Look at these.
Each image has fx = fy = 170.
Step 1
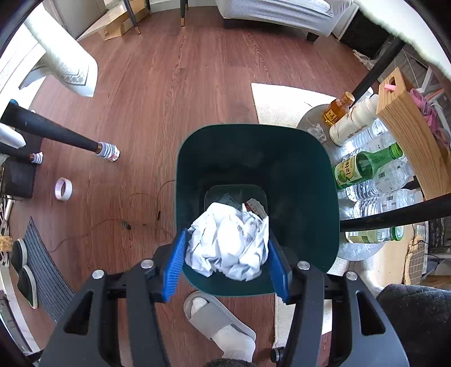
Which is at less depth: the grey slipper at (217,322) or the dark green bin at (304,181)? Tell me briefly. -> Should be the dark green bin.
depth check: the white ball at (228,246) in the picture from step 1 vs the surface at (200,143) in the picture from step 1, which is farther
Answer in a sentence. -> The surface at (200,143) in the picture from step 1 is the farther one.
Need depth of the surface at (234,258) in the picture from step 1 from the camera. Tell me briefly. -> Estimated at 10.0cm.
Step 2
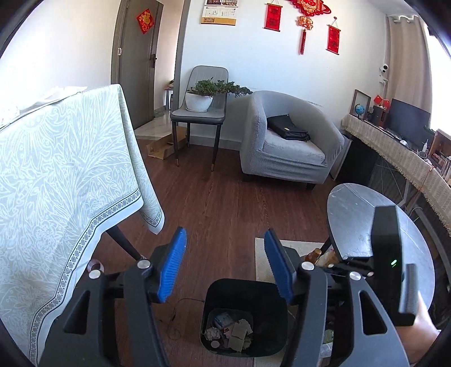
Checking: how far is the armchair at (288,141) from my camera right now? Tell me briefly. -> Close to 115.4cm.
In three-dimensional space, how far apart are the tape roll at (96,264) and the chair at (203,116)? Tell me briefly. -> roughly 115.4cm
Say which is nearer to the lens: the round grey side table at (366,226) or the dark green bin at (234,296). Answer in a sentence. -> I'd say the round grey side table.
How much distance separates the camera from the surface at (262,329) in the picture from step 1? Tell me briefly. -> 40.7cm from the camera.
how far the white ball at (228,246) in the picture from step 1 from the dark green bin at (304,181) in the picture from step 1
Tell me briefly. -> About 24.5cm, straight-line.
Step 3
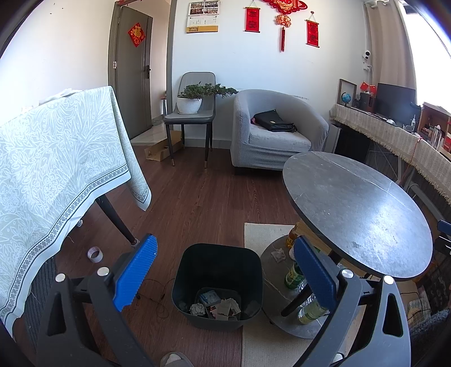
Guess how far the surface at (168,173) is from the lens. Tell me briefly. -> About 138.9cm from the camera.
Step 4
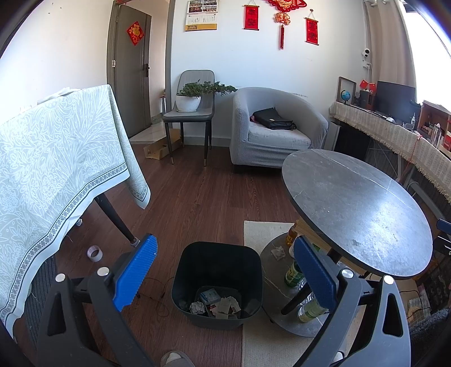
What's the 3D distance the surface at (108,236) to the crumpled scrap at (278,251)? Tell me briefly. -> Close to 87.5cm.
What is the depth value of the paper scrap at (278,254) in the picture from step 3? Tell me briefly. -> 62.9cm or so.
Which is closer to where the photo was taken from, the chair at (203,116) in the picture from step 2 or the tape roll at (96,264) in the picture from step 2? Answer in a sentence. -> It looks like the tape roll is nearer.
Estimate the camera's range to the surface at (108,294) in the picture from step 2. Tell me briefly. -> Roughly 6.4cm.
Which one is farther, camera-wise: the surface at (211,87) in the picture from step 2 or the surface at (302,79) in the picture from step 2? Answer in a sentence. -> The more distant is the surface at (302,79) in the picture from step 2.
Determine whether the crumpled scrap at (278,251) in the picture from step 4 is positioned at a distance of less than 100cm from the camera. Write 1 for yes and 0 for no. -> 1
